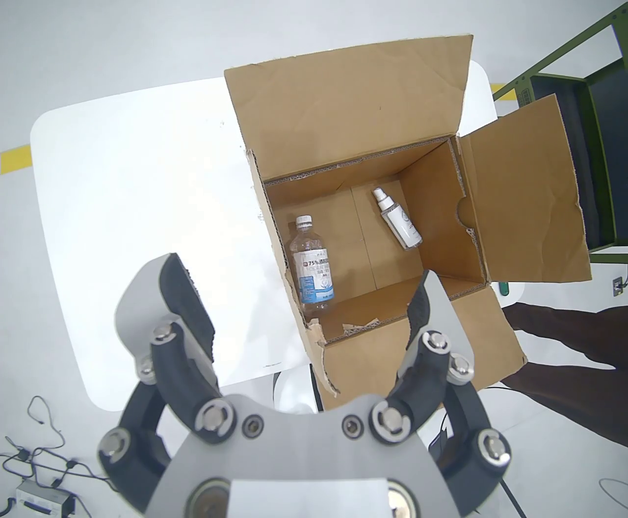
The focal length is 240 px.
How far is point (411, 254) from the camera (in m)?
0.498
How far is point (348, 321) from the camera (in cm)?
36.5
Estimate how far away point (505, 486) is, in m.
1.208
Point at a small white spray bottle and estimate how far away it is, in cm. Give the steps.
Pixel: (398, 220)
Endpoints: (376, 188), (415, 247)
Apparent size = √((415 − 376)² + (247 − 188)²) = 71 px
Actual size ≈ 14.1 cm
Depth = focal length × actual size ÷ apparent size = 240 × 14.1 ÷ 71 = 47.7 cm
